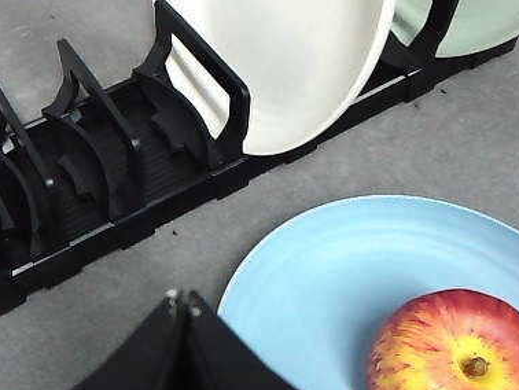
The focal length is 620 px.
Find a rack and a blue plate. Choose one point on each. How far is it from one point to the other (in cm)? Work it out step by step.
Rack: at (28, 195), depth ≈ 37.9 cm
Blue plate: at (312, 294), depth ≈ 35.1 cm
Offset in the image plane ≈ 17.6 cm
Depth offset = 37.9 - 35.1 = 2.8 cm
Distance = √(offset in the image plane² + depth offset²) = √(17.6² + 2.8²) = 17.8 cm
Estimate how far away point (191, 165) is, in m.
0.403
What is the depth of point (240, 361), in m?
0.098
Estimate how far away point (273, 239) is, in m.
0.356
